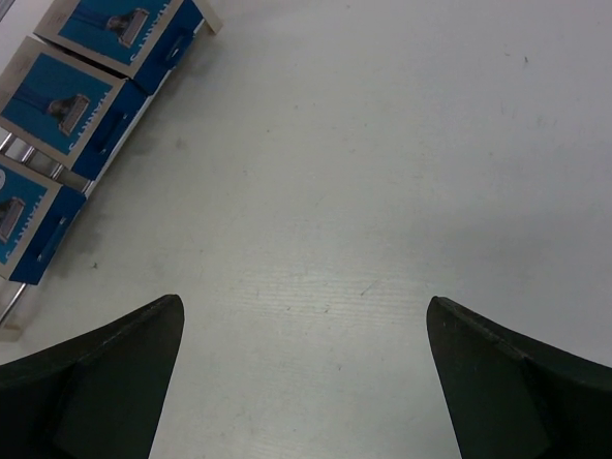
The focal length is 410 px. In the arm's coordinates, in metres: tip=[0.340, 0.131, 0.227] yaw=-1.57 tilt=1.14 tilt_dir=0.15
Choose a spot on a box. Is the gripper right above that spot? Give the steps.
Box: at (64, 105)
Where the gripper would land: (378, 328)
Error right in the image: about -0.326 m
Error up in the image: about 0.240 m
Image right, in the arm's axes = (cos(yaw), sin(yaw)) = (cos(-1.57), sin(-1.57)) = (0.001, -1.000)
Image up, in the arm's axes = (-sin(yaw), cos(yaw)) = (1.000, 0.001)
Move = error right * image right + error up * image up = -0.326 * (0.001, -1.000) + 0.240 * (1.000, 0.001) = (0.240, 0.326) m
New position = tip + move = (0.340, 0.131) + (0.240, 0.326) = (0.580, 0.457) m
Length of the move = sqrt(0.240^2 + 0.326^2) = 0.405 m
Lined up (within 0.02 m)? 0.405 >= 0.02, so no
